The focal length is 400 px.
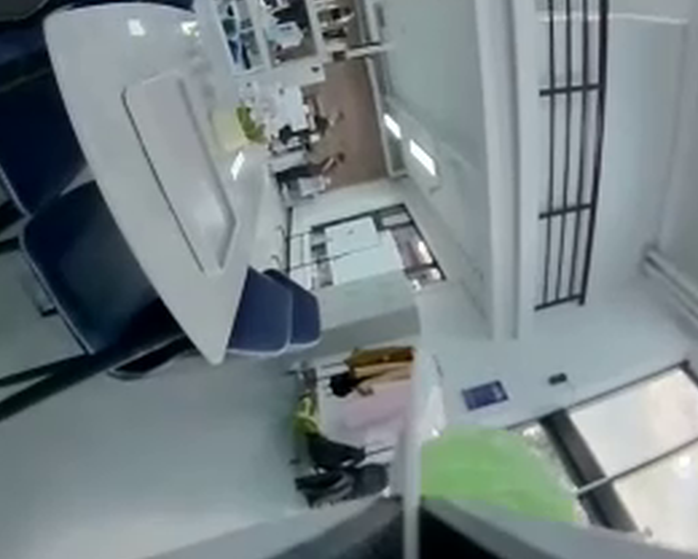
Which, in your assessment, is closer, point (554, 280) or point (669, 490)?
point (669, 490)

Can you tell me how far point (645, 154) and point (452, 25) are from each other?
2714 millimetres

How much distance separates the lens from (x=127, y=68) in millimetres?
667

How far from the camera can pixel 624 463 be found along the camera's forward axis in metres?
3.506

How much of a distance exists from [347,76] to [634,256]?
5.605 metres

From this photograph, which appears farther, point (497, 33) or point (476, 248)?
point (476, 248)

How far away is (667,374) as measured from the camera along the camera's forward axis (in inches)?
161.69

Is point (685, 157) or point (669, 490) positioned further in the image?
point (685, 157)

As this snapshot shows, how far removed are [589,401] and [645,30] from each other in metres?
4.187

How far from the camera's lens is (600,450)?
369.5 centimetres

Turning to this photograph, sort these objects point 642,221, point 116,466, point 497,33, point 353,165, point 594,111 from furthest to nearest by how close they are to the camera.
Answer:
point 353,165 → point 642,221 → point 594,111 → point 497,33 → point 116,466

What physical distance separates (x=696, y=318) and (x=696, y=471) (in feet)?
6.432

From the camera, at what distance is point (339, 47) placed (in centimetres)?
303.4

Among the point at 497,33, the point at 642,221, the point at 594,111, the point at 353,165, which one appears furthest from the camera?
the point at 353,165

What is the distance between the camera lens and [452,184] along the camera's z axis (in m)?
5.221

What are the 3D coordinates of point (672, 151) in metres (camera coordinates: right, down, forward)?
(3.932, -1.645, 4.006)

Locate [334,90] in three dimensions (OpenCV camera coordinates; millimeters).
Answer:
(-307, -3435, 7044)

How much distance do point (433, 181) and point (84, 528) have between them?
18.954 feet

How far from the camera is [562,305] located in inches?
200.38

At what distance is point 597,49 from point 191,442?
4.796 metres

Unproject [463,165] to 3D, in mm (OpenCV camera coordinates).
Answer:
(1320, -1355, 4557)

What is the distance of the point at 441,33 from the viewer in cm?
399.5

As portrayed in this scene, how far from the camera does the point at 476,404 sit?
4290 mm
